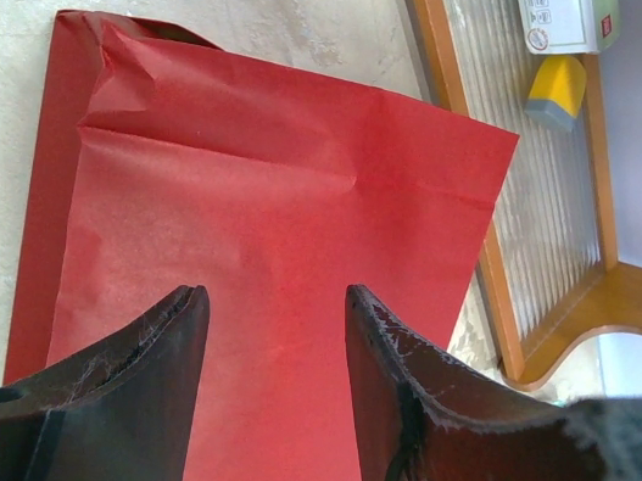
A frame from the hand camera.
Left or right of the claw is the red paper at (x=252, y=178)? Left, judging by the image.
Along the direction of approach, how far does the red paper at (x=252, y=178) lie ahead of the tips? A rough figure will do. I'd say 7 cm.
